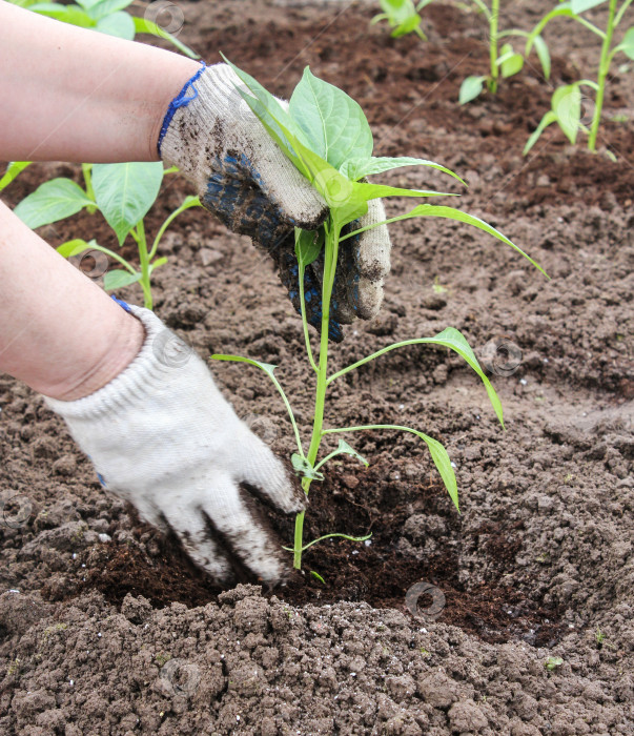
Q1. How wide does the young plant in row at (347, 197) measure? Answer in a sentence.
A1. Side to side, the width of the young plant in row at (347, 197) is about 0.181 meters.

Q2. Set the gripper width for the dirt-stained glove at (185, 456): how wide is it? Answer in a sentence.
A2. The estimated width of the dirt-stained glove at (185, 456) is 0.082 meters.

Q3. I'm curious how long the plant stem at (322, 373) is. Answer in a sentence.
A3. The longest side of the plant stem at (322, 373) is approximately 0.210 meters.

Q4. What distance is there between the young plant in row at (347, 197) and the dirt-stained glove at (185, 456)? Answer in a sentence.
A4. Going straight from the young plant in row at (347, 197) to the dirt-stained glove at (185, 456) covers 0.186 meters.

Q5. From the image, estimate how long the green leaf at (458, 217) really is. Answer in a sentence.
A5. Based on the photo, the length of the green leaf at (458, 217) is estimated at 0.111 meters.

